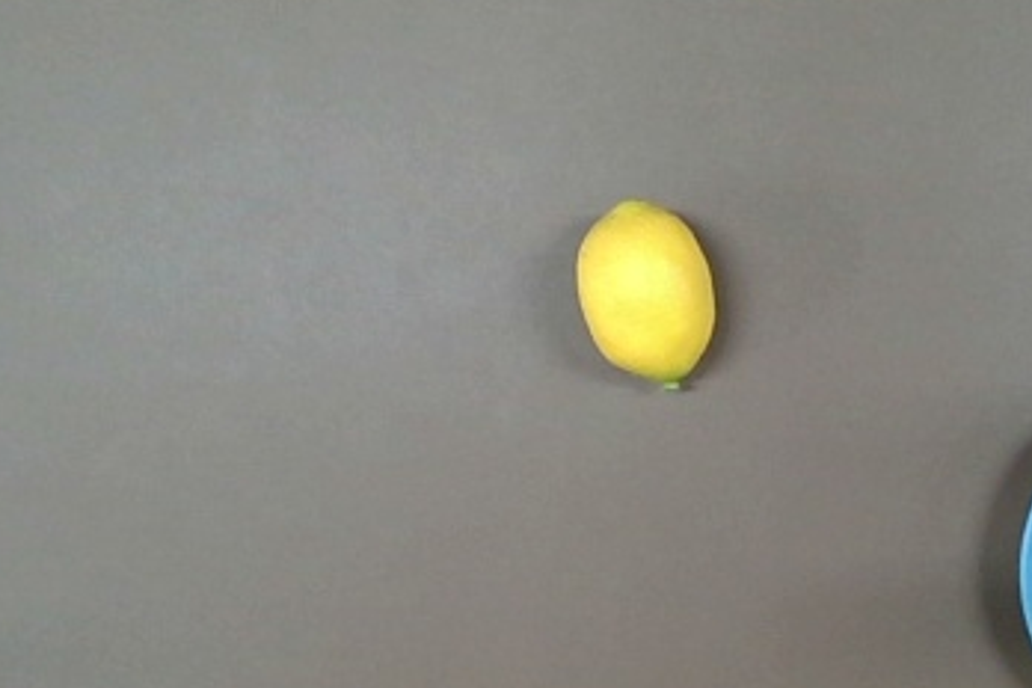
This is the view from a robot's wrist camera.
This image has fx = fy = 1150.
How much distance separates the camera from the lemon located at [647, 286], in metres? 0.527
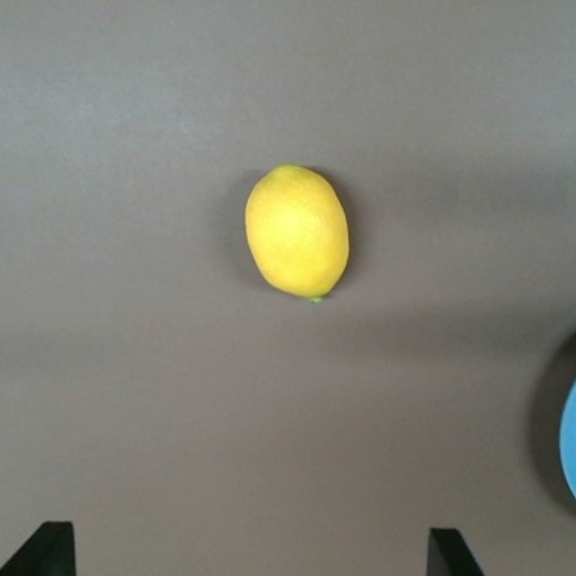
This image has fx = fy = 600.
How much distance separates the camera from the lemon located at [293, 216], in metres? 0.366
